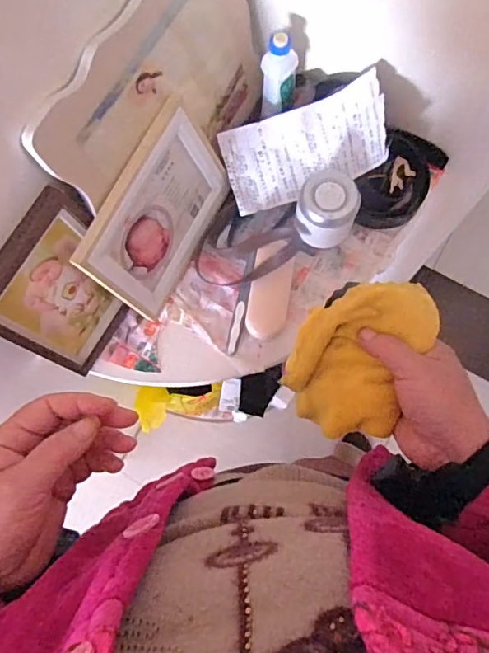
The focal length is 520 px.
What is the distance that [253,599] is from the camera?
229mm

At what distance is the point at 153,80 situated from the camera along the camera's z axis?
53.4 centimetres

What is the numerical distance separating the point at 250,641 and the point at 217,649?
0.55 inches

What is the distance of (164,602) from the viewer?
0.240 meters

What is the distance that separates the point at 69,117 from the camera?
46.3 centimetres

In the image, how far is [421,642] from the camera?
0.188 m

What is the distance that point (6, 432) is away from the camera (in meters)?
0.321

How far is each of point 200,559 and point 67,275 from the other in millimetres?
394

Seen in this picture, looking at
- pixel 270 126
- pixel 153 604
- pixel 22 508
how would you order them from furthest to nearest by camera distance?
pixel 270 126
pixel 22 508
pixel 153 604

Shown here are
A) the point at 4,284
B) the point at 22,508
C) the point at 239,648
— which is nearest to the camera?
the point at 239,648

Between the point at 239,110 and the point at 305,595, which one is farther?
the point at 239,110

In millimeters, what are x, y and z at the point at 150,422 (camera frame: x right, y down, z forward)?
(-211, 214, 1164)

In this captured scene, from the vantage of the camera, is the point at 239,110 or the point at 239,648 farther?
the point at 239,110

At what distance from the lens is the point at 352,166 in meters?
0.646

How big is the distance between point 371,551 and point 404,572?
0.051 feet

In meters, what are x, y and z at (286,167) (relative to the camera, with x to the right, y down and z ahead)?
(0.055, -0.207, 0.679)

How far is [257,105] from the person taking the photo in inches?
28.27

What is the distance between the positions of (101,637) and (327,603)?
92 mm

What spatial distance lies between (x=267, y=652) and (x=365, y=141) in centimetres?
56.1

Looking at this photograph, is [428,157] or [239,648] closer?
[239,648]

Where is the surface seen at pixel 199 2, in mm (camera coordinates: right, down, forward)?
(-47, -338, 545)

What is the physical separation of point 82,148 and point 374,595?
17.61 inches

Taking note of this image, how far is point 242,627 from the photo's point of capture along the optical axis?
218mm
